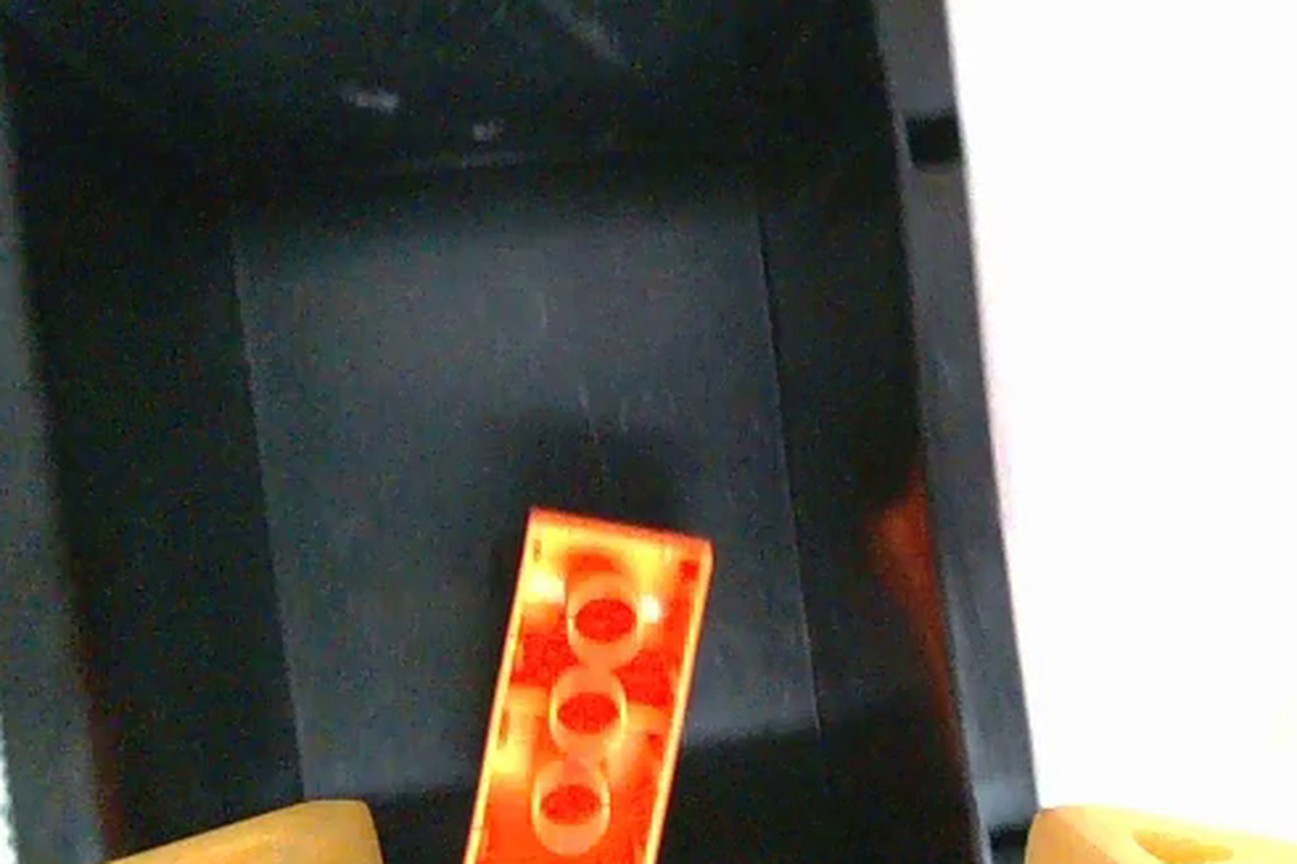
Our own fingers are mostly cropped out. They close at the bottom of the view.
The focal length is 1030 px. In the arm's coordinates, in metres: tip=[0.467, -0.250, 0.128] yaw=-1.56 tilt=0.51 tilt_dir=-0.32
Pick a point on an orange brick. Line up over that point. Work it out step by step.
Orange brick: at (585, 706)
Spot straight below the gripper: (657, 684)
Offset right in the picture ~ -0.012 m
Offset up in the picture ~ -0.003 m
Picture right, in the arm's axes = (cos(yaw), sin(yaw)) = (cos(-1.56), sin(-1.56)) = (0.011, -1.000)
Picture up, in the arm's axes = (-sin(yaw), cos(yaw)) = (1.000, 0.011)
Move = offset right * picture right + offset up * picture up = -0.012 * (0.011, -1.000) + (-0.003) * (1.000, 0.011) = (-0.003, 0.012) m
Target = tip + move = (0.467, -0.250) + (-0.003, 0.012) = (0.464, -0.238) m
Distance to move = sqrt((-0.003)**2 + 0.012**2) = 0.012 m
Already lined up (within 0.02 m)? 0.012 < 0.02, so yes
